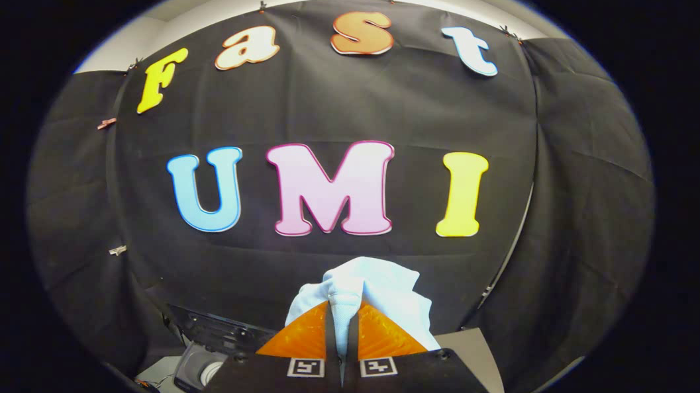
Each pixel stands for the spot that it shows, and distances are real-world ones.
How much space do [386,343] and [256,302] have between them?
0.85 m

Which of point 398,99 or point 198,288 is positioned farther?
point 198,288

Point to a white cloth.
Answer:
(378, 289)

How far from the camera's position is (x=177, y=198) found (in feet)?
2.07

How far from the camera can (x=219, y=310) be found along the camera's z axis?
0.73 metres

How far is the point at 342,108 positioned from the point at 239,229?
551 mm

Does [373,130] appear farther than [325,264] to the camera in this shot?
No

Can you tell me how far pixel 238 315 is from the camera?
2.416ft

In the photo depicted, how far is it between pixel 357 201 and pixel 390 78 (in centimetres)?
44.5

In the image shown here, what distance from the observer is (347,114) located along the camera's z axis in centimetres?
58.2

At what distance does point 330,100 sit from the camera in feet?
1.88

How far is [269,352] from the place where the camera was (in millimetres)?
67

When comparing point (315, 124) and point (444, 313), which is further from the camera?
point (444, 313)

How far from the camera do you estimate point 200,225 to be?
65.3 cm

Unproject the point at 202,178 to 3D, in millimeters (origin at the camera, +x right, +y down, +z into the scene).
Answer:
(-499, -82, 617)

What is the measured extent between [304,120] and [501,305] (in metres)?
1.13

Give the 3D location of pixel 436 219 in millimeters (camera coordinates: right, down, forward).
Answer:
(273, 81, 646)

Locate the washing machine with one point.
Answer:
[200,367]

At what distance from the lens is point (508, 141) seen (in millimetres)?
584
